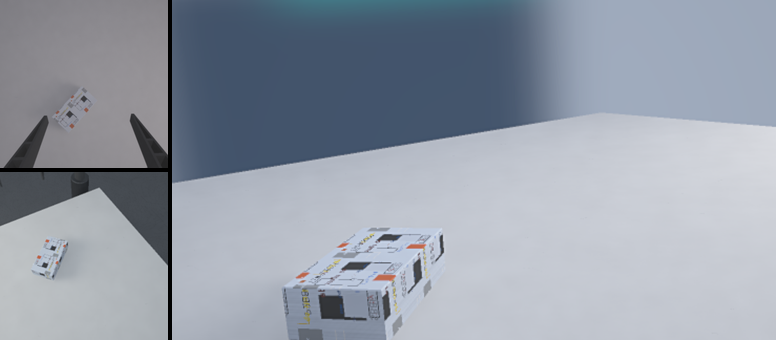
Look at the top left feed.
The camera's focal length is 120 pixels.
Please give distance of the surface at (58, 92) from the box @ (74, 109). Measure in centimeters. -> 9.8 cm
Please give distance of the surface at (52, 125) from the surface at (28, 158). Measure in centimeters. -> 37.3 cm
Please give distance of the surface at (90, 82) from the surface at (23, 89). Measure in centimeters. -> 25.0 cm
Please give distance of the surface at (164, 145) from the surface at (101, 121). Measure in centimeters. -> 28.3 cm
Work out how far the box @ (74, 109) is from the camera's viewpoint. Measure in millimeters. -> 405 mm
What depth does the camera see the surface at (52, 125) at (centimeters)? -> 42.9 cm
